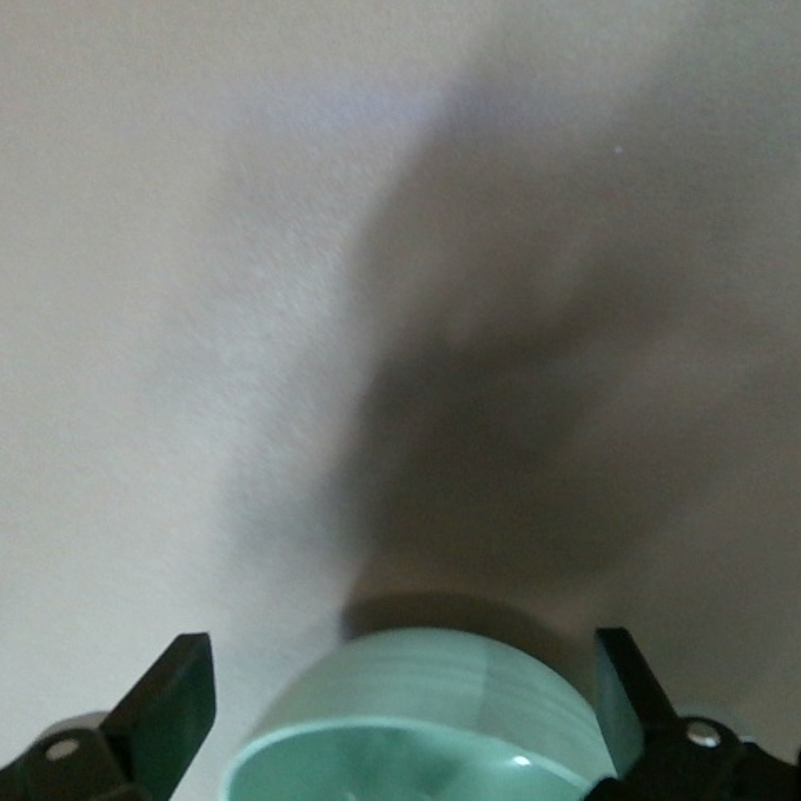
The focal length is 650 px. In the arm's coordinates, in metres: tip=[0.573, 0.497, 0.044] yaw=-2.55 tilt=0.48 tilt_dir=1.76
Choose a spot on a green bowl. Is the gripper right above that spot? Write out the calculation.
Green bowl: pixel (409, 713)
Where the gripper would land: (440, 522)
Offset right in the picture ≈ 0.002 m
Offset up in the picture ≈ -0.016 m
Picture right, in the arm's axes = (cos(yaw), sin(yaw)) = (cos(-2.55), sin(-2.55)) = (-0.830, -0.558)
Picture up, in the arm's axes = (-sin(yaw), cos(yaw)) = (0.558, -0.830)
Move = offset right × picture right + offset up × picture up = 0.002 × (-0.830, -0.558) + (-0.016) × (0.558, -0.830) = (-0.011, 0.012) m
Target = tip + move = (0.573, 0.497) + (-0.011, 0.012) = (0.562, 0.509) m
Distance to move = √((-0.011)² + 0.012²) = 0.016 m
Lined up (within 0.02 m)? 0.016 < 0.02, so yes
